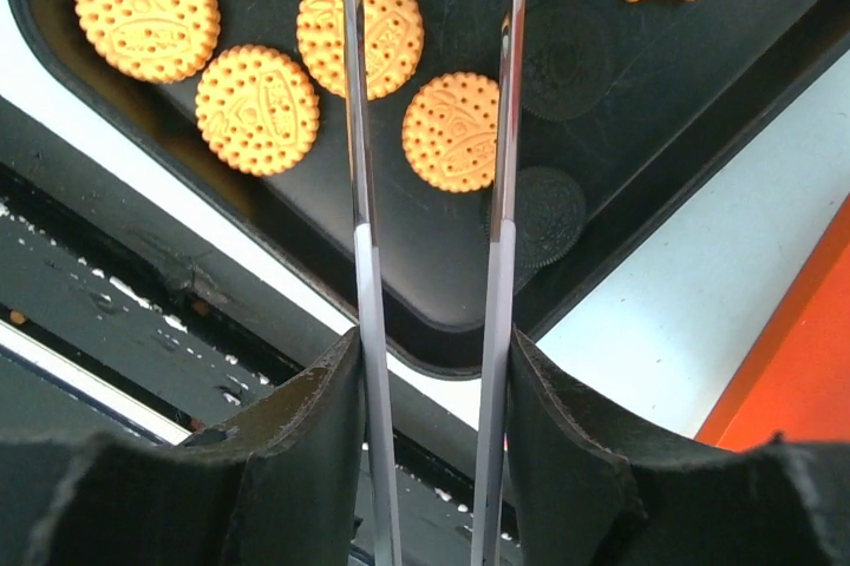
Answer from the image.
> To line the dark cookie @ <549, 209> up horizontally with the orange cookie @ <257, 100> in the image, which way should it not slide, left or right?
right
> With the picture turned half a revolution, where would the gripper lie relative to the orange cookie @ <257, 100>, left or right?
left
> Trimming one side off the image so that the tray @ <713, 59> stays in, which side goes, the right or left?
left
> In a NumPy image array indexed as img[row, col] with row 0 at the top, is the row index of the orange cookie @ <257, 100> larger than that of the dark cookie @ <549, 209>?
no
